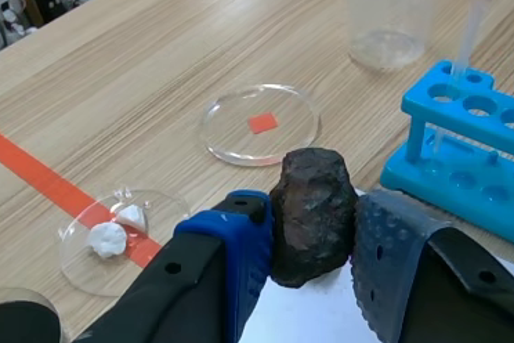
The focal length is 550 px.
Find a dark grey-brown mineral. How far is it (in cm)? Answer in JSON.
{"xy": [312, 194], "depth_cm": 13.6}
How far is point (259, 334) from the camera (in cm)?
29.4
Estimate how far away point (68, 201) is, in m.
0.38
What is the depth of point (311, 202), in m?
0.14
